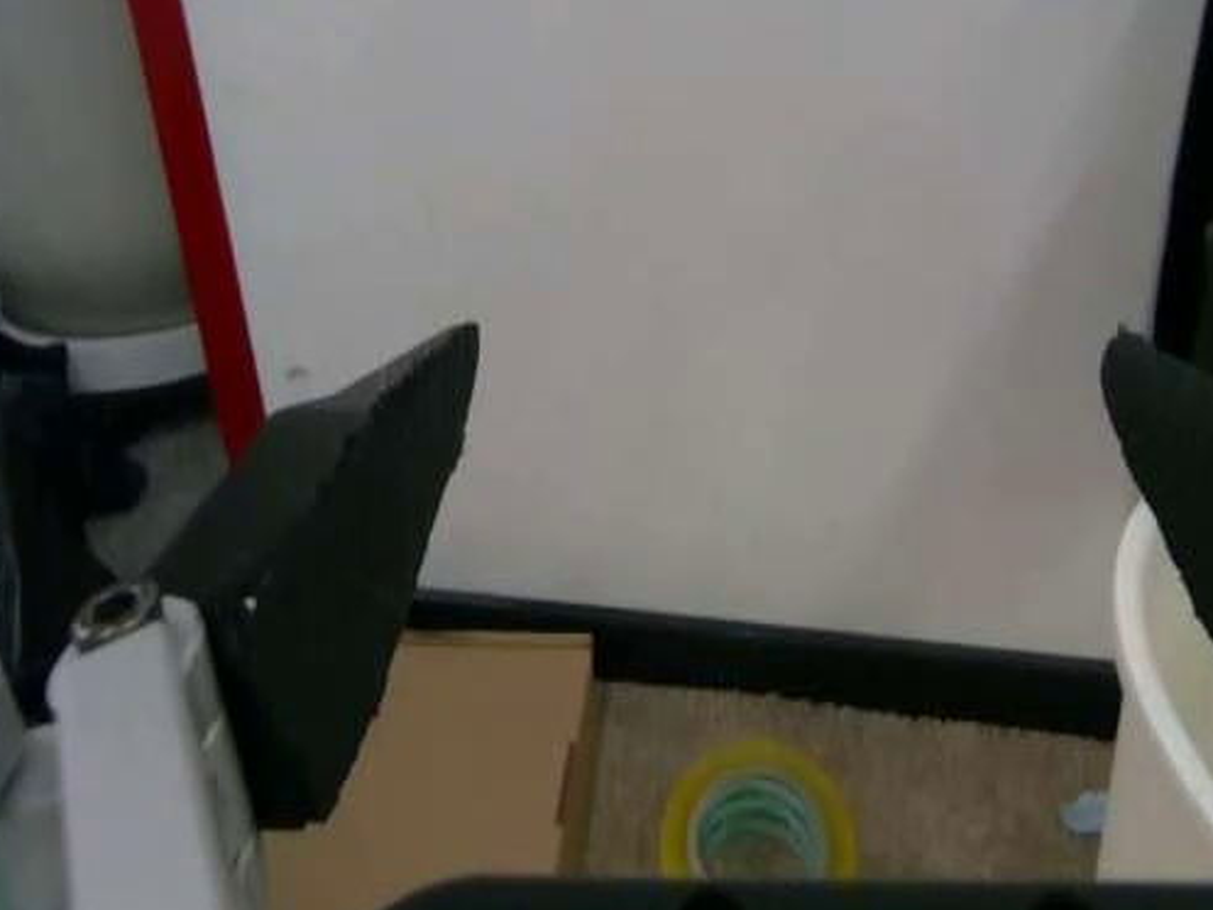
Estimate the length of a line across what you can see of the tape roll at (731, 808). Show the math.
Physical size: about 11.7 cm
Edge pixels: (666, 808), (847, 808)
Size in the image = 847 - 666 = 181 px
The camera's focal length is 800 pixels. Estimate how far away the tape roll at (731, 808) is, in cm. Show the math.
Distance = focal length * physical size / size in the image = 800 * 11.7 / 181 = 51.7 cm
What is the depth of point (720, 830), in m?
0.515
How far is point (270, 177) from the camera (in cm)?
51.9
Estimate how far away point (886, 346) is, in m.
0.520
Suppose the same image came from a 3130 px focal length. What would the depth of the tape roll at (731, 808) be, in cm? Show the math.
Distance = focal length * physical size / size in the image = 3130 * 11.7 / 181 = 202.3 cm
